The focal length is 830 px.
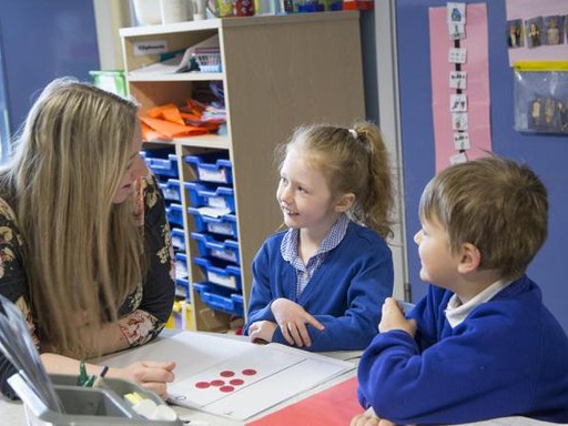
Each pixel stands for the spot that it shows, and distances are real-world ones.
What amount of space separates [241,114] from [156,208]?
4.01 ft

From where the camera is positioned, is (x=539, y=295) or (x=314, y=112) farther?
(x=314, y=112)

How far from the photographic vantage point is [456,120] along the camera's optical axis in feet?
9.06

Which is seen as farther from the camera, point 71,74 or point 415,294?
point 71,74

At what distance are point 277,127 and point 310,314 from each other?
56.2 inches

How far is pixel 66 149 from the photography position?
138cm

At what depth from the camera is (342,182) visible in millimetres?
1732

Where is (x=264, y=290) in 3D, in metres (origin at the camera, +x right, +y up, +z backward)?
(-0.04, -0.16, -1.76)

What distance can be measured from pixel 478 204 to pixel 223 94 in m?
2.06

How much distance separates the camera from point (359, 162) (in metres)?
1.77

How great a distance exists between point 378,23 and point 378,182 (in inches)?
53.6

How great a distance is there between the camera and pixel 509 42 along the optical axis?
8.35 feet

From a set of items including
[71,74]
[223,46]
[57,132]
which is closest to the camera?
[57,132]

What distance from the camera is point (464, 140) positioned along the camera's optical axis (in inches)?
108

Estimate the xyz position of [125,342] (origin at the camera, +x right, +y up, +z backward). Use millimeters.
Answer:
(-289, -237, -1527)

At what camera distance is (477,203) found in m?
1.17

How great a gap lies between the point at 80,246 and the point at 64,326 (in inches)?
5.6

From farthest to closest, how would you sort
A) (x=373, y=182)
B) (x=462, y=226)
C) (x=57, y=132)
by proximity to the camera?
(x=373, y=182), (x=57, y=132), (x=462, y=226)

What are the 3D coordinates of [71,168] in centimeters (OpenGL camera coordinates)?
(-35, 7, -139)

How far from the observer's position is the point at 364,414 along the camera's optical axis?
1.18m

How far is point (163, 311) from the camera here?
1619 mm

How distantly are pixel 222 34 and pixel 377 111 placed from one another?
684mm

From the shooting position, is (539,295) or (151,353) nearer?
(539,295)
